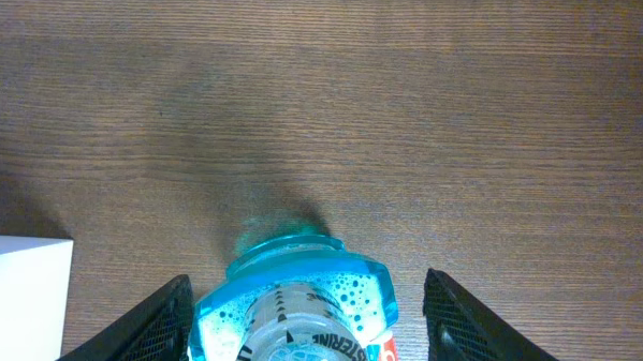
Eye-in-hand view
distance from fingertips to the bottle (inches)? 0.2 inches
